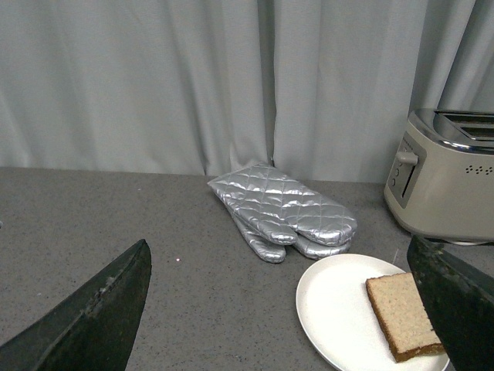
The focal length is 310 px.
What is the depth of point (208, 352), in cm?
35.7
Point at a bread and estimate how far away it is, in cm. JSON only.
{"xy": [405, 325], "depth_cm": 37.4}
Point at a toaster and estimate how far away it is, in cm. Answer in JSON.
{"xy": [440, 183], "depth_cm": 46.6}
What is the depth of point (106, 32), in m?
0.549
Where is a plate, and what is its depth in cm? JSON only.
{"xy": [338, 321], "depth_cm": 39.7}
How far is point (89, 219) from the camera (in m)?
0.556
